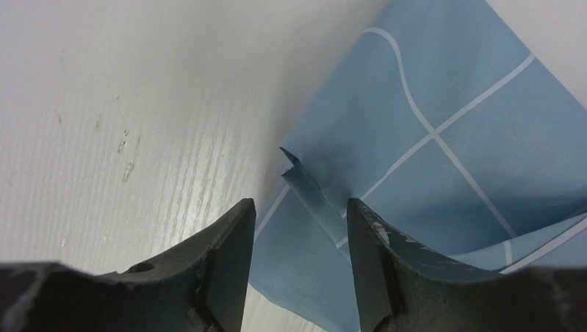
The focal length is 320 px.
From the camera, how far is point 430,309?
5.3 centimetres

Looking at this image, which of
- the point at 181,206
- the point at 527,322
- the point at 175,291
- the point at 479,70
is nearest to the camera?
the point at 527,322

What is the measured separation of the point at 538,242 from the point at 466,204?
3.8 centimetres

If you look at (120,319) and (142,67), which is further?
(142,67)

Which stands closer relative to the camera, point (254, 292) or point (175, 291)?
point (175, 291)

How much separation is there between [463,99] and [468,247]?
0.075m

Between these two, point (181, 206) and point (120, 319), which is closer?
point (120, 319)

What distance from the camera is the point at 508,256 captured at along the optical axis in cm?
15.3

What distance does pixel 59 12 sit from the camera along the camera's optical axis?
15.8 centimetres

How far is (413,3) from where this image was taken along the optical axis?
14.5cm

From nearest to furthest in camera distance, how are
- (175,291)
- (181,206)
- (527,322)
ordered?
(527,322), (175,291), (181,206)

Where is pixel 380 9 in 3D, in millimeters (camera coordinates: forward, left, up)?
(160, -44, 80)

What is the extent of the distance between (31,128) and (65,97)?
0.024m

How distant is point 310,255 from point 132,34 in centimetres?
14.4

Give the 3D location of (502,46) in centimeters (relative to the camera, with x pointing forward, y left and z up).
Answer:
(14.7, -10.1, 5.7)

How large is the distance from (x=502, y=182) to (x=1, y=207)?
0.854 feet

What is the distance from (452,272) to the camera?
0.213 feet

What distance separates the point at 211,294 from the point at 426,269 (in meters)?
0.052

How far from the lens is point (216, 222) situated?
111 millimetres

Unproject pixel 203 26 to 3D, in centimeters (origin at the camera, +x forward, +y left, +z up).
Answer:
(16.0, 4.5, 7.0)

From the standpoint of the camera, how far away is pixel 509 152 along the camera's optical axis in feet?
0.502

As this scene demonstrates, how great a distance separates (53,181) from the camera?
0.170m

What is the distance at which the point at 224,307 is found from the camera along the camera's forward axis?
0.094 m
